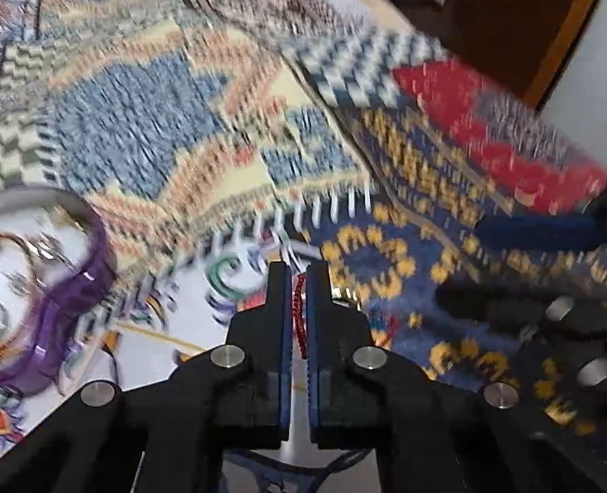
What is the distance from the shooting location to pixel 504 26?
1.613 meters

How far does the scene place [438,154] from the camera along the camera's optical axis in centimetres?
26.5

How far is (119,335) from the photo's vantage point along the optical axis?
0.173 meters

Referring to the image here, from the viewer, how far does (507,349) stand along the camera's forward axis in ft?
0.530

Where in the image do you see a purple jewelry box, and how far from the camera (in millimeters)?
[75, 310], 174 millimeters

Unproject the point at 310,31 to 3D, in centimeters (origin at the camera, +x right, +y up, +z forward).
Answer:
(0.7, 20.5, 36.6)

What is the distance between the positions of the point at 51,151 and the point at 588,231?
0.910 ft

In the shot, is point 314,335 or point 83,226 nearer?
point 314,335

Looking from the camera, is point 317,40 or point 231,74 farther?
point 317,40

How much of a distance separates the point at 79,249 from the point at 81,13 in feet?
1.288

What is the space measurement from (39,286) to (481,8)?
2152 millimetres

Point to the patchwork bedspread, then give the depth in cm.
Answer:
(178, 112), 24.6 cm

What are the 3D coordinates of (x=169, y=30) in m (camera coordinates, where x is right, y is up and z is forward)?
(-0.113, 0.175, 0.302)

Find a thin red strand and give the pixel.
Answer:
[299,310]

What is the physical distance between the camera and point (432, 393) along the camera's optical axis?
73 mm

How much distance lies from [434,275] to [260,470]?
0.111 m

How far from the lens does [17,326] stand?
0.496 feet

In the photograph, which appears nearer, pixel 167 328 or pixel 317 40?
pixel 167 328

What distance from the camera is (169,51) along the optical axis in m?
0.283

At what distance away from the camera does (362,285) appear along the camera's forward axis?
181mm
